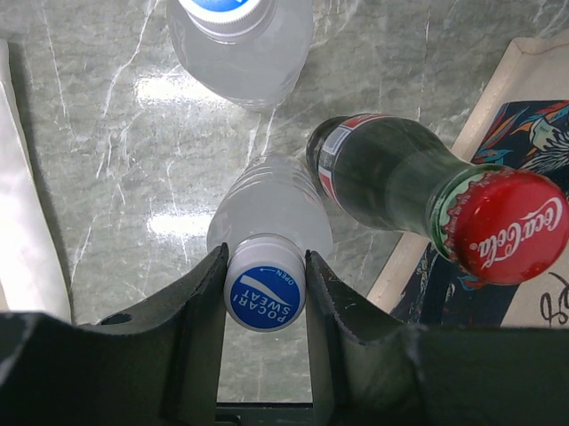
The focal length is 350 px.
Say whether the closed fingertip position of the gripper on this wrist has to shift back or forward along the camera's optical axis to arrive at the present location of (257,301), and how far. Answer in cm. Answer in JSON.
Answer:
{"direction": "back", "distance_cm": 3.1}

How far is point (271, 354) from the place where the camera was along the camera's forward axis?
0.369 metres

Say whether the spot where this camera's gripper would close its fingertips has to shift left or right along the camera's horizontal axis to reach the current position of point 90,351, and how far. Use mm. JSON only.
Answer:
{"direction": "left", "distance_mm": 20}

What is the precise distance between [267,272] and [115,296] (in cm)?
29.3

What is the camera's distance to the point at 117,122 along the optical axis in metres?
0.307

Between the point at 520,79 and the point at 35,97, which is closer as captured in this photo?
the point at 520,79

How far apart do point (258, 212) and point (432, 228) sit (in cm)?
7.9

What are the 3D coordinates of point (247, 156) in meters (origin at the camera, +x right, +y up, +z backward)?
(-0.032, 0.053, -0.315)

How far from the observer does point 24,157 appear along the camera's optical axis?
30.1 cm

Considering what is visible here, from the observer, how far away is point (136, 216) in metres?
0.328

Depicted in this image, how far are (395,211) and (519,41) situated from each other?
27.4 centimetres

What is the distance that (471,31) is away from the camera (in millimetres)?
290

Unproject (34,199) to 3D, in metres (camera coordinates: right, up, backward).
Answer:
(-0.223, 0.014, -0.308)

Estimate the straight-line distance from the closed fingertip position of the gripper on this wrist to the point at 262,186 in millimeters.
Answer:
33

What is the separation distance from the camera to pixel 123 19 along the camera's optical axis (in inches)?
11.24

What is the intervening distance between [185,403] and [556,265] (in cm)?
17.8

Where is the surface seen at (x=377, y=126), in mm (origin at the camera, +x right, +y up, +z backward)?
(43, 40, -158)

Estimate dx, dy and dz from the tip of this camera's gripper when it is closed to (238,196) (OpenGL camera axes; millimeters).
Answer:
(-15, 26, -11)

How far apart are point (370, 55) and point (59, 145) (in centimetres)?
28.7

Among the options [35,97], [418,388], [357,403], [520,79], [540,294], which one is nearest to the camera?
[418,388]

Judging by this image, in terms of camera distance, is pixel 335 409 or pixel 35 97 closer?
pixel 335 409

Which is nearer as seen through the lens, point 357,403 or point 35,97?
point 357,403

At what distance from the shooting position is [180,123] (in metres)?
0.307

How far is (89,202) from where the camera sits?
32.5 cm

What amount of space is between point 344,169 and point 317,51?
17.9 centimetres

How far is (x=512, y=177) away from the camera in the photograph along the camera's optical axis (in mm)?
77

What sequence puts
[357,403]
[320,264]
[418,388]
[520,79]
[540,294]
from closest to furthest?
[418,388], [357,403], [320,264], [540,294], [520,79]
